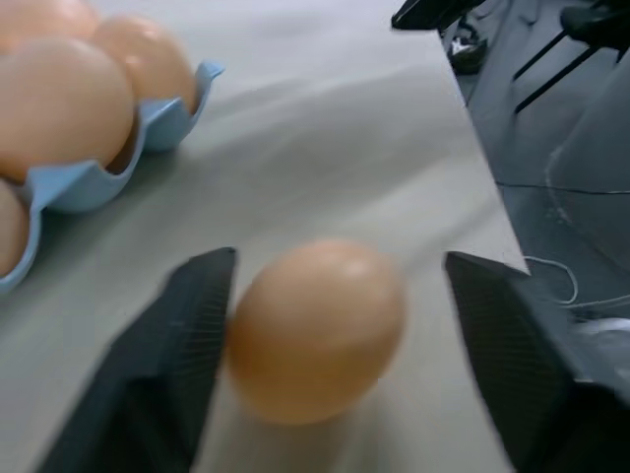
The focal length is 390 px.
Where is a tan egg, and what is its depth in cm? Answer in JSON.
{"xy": [318, 322], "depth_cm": 8.5}
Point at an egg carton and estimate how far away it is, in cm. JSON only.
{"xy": [77, 187], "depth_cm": 12.5}
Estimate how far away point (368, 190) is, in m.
0.171
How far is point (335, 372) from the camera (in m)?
0.085
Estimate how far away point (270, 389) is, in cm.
8.7
